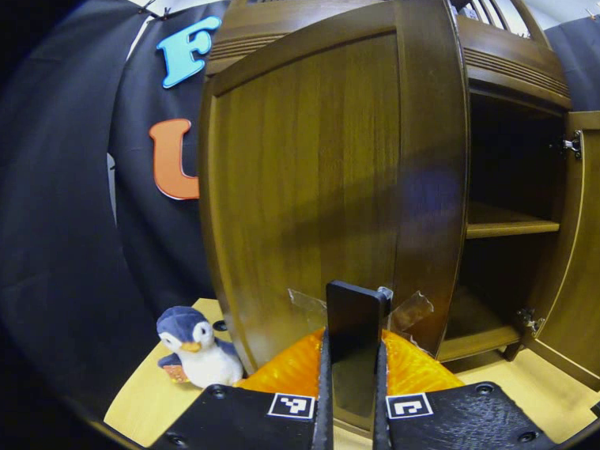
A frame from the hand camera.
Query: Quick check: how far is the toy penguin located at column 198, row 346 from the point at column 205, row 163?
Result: 12.8 in
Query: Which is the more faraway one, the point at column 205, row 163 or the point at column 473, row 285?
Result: The point at column 473, row 285
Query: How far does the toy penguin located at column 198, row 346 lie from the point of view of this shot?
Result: 14.0 in
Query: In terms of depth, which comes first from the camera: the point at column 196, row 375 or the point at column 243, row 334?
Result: The point at column 243, row 334
